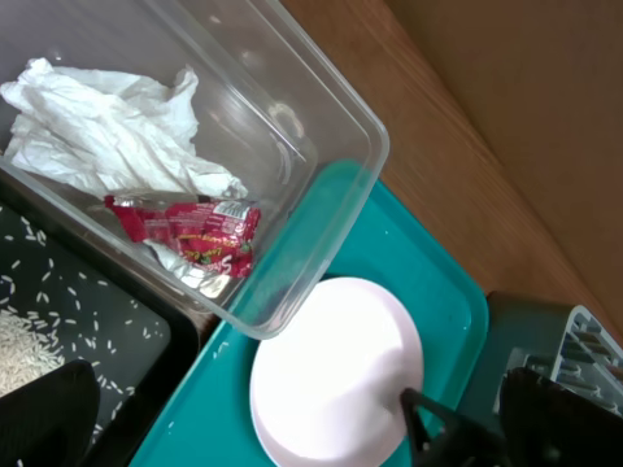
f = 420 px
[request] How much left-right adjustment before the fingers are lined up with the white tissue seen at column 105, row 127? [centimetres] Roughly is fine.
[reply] left 13 centimetres
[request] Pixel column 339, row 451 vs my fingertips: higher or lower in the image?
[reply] lower
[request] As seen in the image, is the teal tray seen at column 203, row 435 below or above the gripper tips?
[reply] below
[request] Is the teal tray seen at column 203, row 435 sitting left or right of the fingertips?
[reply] left
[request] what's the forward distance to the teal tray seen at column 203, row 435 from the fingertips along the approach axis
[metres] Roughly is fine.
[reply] 0.16 metres
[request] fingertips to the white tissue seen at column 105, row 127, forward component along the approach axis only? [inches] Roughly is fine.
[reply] 8 inches
